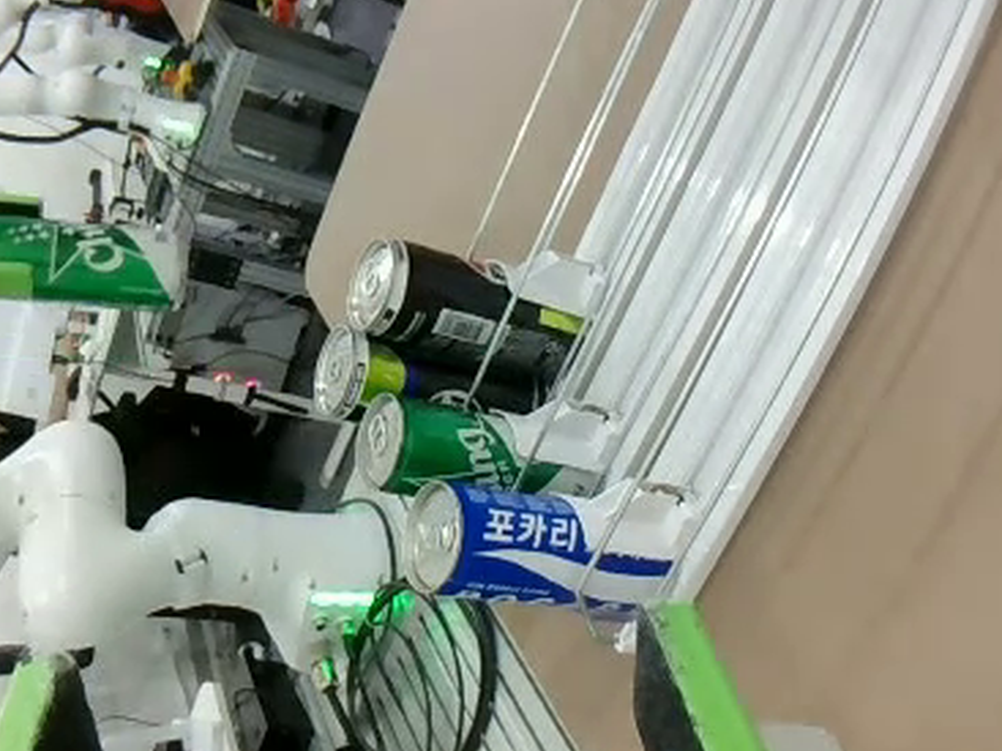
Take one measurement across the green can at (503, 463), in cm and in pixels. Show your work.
Actual size ~ 13.8 cm
Edge pixels: (357, 438), (597, 479)
Size in the image = sqrt((597 - 357)**2 + (479 - 438)**2) = 243 px
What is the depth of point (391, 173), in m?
0.929
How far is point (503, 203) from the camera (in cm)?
73.9
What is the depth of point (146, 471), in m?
3.218
